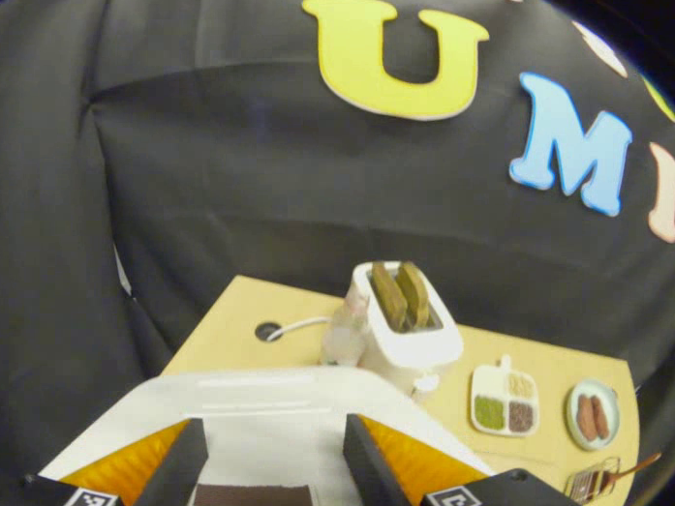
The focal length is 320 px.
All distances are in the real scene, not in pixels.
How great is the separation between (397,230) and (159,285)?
0.725m

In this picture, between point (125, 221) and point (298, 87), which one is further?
point (125, 221)

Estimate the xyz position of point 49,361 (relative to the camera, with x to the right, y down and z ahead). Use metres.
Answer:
(-0.717, 0.292, 0.479)

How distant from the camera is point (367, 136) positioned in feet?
1.890

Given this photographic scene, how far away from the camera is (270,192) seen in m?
0.652

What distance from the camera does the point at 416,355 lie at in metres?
0.390

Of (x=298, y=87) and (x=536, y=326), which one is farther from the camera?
(x=536, y=326)

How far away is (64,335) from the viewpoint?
0.531m

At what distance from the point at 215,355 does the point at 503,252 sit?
0.695m

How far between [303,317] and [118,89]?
0.760 meters

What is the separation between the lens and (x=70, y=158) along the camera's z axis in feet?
1.621

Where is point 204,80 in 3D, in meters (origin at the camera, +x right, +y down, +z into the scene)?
(-0.245, -0.425, 0.513)

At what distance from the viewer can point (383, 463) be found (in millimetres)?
95

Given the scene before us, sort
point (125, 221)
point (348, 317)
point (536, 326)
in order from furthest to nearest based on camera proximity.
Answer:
point (536, 326) > point (125, 221) > point (348, 317)

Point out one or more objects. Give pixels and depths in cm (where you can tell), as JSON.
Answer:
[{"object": "rice cooker", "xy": [407, 344], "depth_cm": 40.4}, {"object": "chopstick holder", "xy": [586, 484]}]

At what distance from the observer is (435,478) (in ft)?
0.263

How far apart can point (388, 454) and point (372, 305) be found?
360 mm

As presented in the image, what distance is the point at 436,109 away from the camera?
1.735ft
